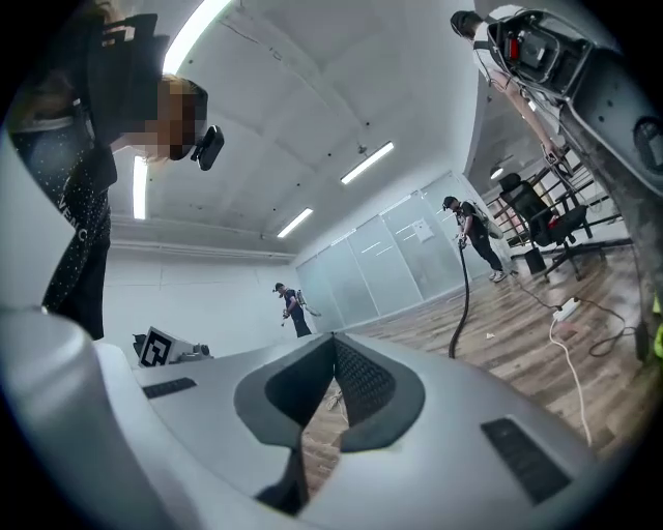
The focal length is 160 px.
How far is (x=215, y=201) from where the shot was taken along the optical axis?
3.268 meters

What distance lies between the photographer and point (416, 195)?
134.85 inches

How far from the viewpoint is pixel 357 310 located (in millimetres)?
4239

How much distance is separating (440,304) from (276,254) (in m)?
4.545

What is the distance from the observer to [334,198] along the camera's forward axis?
15.348 feet

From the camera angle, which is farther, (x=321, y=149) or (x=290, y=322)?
(x=290, y=322)

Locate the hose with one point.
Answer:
[466,301]

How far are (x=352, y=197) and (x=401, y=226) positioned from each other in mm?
1662

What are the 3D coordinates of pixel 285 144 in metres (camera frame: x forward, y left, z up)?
(2.751, 0.999, 2.446)

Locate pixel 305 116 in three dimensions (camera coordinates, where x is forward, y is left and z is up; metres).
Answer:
(2.325, 0.536, 2.763)

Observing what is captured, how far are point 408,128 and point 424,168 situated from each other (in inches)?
41.80

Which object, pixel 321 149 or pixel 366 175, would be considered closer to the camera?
pixel 321 149

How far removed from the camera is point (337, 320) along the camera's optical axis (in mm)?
4606

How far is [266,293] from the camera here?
14.891ft

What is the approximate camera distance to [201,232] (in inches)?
145.96

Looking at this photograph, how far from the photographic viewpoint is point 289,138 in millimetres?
2647

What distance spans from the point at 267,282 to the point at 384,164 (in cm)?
493.0
